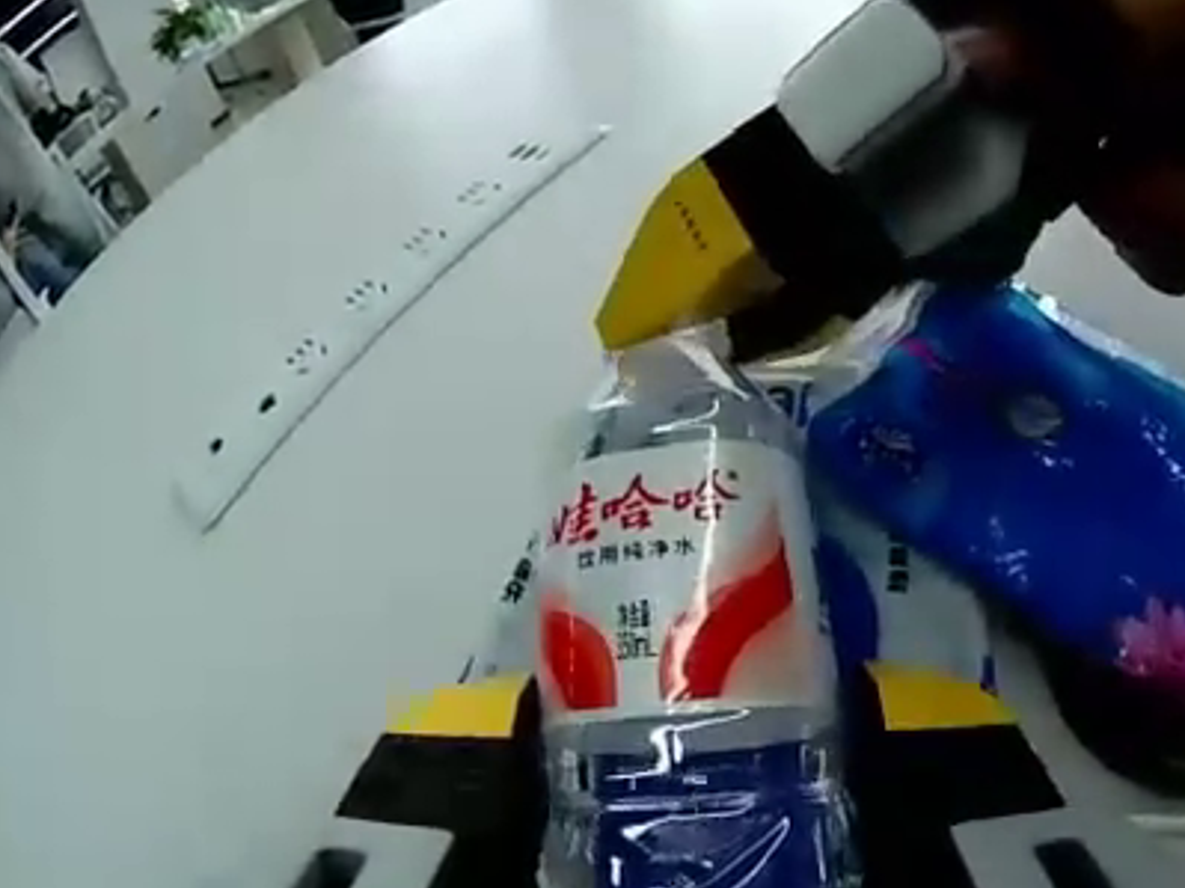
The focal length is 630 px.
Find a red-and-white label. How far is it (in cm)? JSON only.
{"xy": [678, 547], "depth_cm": 9.8}
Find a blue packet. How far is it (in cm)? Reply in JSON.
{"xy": [1153, 518], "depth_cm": 11.4}
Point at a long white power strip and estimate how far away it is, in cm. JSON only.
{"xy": [239, 444], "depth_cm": 23.0}
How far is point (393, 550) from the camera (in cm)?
18.6
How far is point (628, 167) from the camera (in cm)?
30.2
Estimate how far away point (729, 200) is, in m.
0.12
